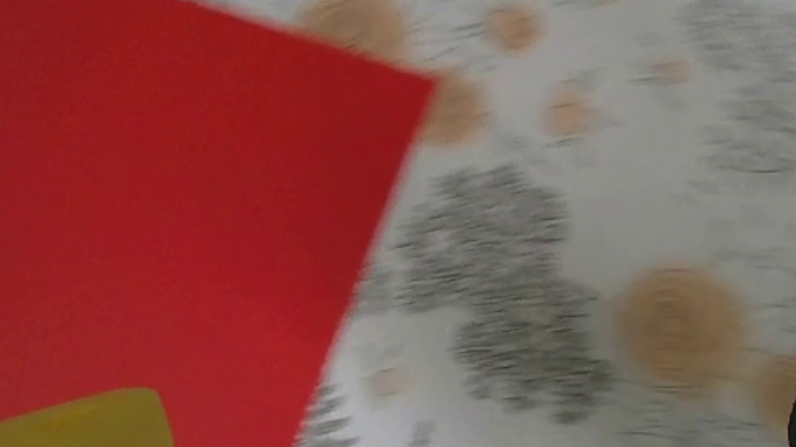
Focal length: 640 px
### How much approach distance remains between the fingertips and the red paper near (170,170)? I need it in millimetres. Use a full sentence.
The forward offset of the red paper near (170,170) from the gripper's fingertips along the approach axis is 119mm.

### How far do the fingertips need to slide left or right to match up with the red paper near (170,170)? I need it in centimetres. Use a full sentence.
The arm's lateral step to align the jaws with the red paper near (170,170) is 10cm left.

